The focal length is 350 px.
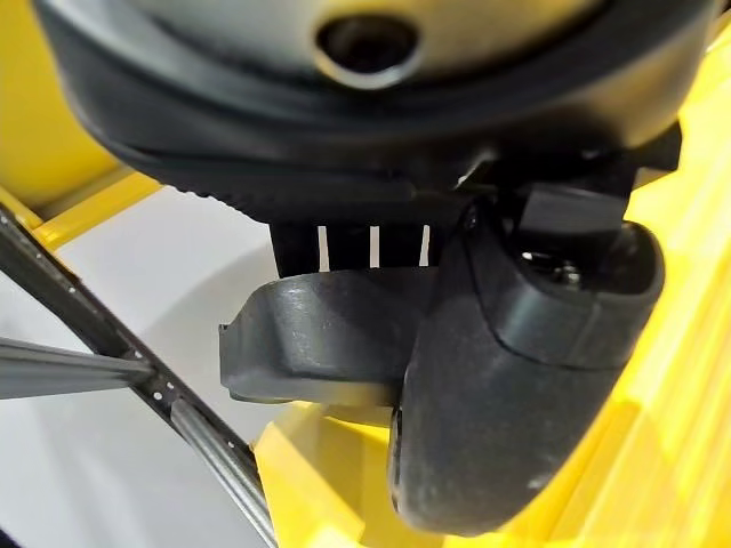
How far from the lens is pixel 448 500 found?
0.261 ft

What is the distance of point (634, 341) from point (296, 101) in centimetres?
6.9

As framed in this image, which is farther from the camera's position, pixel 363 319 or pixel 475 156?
pixel 363 319

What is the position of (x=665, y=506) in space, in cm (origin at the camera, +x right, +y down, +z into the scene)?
(9.7, 7.5, 11.7)

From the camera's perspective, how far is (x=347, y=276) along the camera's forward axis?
0.089 metres

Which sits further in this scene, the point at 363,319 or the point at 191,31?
the point at 363,319

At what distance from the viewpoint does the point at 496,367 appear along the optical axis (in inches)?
2.55

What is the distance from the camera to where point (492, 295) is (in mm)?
63

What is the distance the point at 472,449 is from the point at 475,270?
0.125 feet

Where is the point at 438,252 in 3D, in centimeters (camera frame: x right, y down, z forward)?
(1.6, -1.0, 9.6)

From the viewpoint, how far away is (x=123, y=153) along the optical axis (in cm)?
6.1

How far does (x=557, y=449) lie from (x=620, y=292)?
0.110 ft

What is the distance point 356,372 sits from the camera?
86 mm

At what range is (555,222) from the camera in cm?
6.0

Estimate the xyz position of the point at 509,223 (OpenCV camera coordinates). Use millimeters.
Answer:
(23, -12, 62)

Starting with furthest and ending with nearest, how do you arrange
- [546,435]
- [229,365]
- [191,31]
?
[229,365] > [546,435] > [191,31]

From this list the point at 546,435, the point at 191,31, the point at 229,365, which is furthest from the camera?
the point at 229,365

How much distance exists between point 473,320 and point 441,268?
0.043ft

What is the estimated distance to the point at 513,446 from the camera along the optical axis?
0.069m

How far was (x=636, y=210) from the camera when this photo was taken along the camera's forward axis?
0.183 m

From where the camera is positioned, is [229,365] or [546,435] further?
[229,365]

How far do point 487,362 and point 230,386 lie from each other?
8.2cm

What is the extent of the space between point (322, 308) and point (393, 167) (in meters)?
0.045
